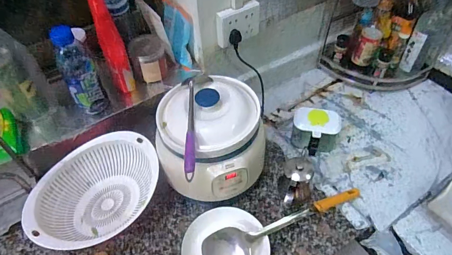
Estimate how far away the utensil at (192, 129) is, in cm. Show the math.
Endpoints: (207, 75), (187, 181)
Real size ≈ 20.6 cm
Apparent size = √((207 − 187)² + (181 − 75)²) = 108 px
Focal length ≈ 320 px
Distance from the camera = focal length × real size ÷ apparent size = 320 × 20.6 ÷ 108 = 61.0 cm
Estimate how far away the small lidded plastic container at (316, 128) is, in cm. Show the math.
Endpoints: (291, 130), (340, 130)
Real size ≈ 12.5 cm
Apparent size = 340 − 291 = 49 px
Distance from the camera = focal length × real size ÷ apparent size = 320 × 12.5 ÷ 49 = 81.6 cm
